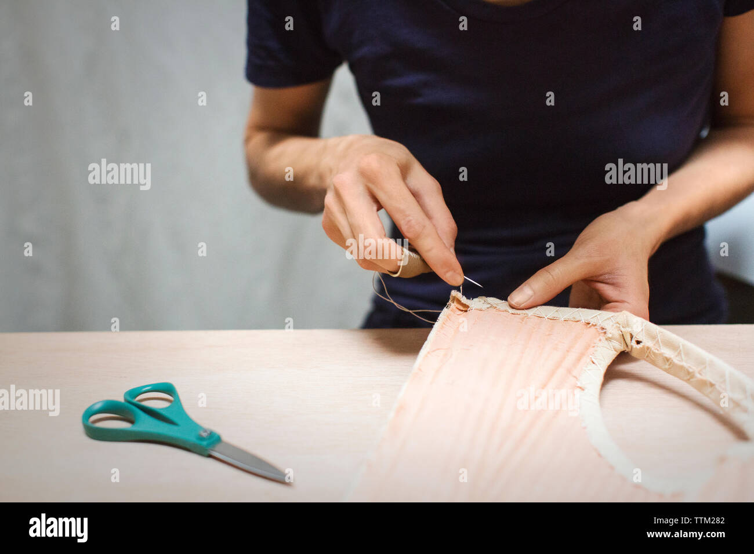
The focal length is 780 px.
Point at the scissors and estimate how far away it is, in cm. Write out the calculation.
Pixel: (170, 430)
Edge pixels: (92, 404), (285, 475)
Apparent size = sqrt((285 - 92)^2 + (475 - 404)^2) = 206 px
True size ≈ 18.5 cm
Distance from the camera = focal length * true size / apparent size = 780 * 18.5 / 206 = 70.0 cm
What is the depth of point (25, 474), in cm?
66.5
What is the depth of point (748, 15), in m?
1.033
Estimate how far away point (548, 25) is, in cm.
103.8
